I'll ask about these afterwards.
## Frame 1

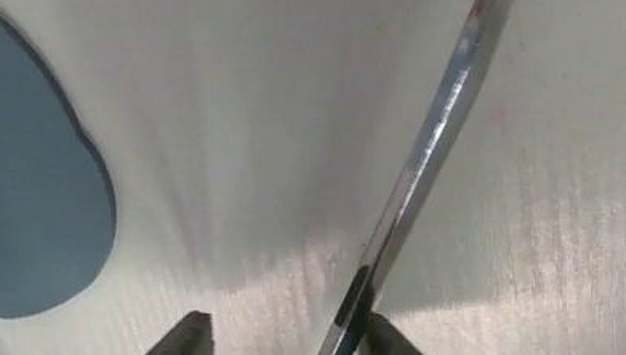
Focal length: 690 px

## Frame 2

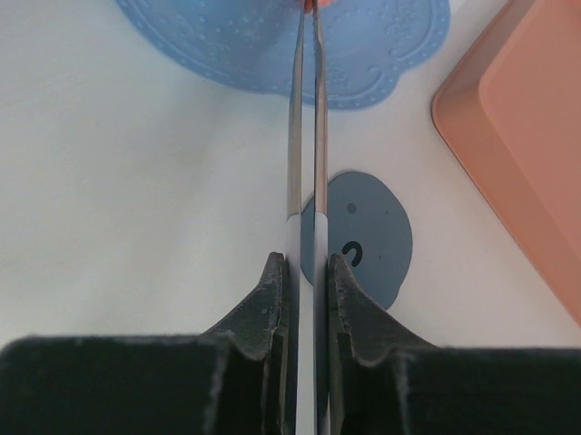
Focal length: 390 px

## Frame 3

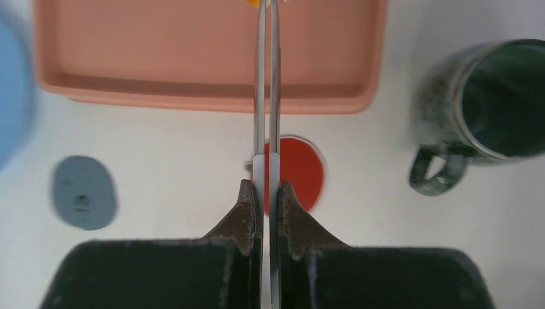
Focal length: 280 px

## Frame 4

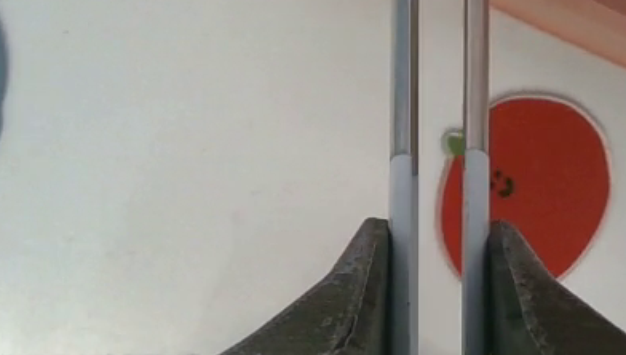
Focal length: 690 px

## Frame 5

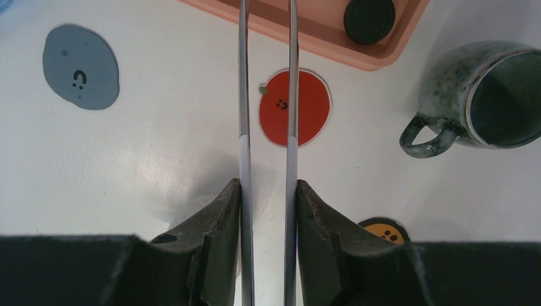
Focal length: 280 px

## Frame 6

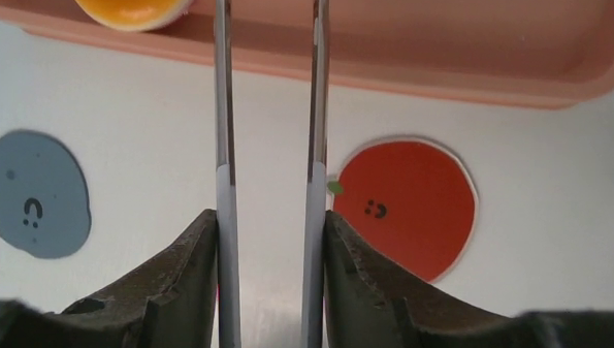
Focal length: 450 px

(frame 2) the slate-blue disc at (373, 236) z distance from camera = 0.244 m
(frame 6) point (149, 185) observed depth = 0.274 m
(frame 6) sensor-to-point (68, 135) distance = 0.276 m
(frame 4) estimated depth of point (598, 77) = 0.278 m
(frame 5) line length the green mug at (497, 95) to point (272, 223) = 0.279 m
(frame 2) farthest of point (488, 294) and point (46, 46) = point (488, 294)
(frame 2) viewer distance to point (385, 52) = 0.259 m
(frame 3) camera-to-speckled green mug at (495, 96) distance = 0.237 m
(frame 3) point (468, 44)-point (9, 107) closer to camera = point (468, 44)
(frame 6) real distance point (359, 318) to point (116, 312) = 0.043 m
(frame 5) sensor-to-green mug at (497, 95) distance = 0.260 m
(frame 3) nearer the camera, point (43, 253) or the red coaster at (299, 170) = the red coaster at (299, 170)
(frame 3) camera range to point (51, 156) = 0.322 m
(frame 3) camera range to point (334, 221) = 0.288 m
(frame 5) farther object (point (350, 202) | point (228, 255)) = point (350, 202)
